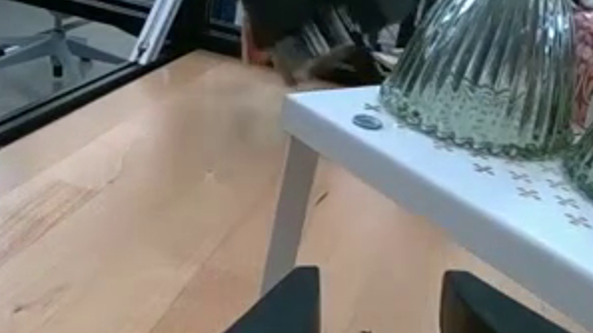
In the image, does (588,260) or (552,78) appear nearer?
(588,260)

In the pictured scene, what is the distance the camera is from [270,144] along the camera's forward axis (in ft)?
1.85

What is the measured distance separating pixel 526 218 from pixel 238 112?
0.48 metres

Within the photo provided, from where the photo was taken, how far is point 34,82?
2816 mm

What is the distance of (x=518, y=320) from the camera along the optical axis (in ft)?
0.27

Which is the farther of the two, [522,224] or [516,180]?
[516,180]

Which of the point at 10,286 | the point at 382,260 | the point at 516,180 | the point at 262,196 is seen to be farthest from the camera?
the point at 262,196

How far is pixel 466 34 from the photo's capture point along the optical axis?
194 mm

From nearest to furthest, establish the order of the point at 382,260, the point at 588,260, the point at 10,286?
1. the point at 588,260
2. the point at 10,286
3. the point at 382,260

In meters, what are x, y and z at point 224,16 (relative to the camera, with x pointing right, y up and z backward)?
(-0.086, 0.181, -0.799)

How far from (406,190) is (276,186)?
0.33 m

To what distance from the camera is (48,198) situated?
428mm

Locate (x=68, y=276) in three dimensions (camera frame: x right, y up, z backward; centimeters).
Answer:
(-12.4, -6.0, -35.7)

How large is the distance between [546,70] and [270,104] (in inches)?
18.90

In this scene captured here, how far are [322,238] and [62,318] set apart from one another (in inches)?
7.01

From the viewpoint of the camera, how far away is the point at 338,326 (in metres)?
0.35

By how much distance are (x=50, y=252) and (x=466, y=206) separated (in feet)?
0.93

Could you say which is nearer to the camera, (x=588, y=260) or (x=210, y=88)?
(x=588, y=260)

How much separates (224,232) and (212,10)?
0.43 meters

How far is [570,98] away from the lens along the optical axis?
0.650ft

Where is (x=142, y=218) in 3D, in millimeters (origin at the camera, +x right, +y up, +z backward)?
(-99, -34, -423)

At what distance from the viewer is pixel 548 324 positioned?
3.15 inches

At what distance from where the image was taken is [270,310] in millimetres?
87
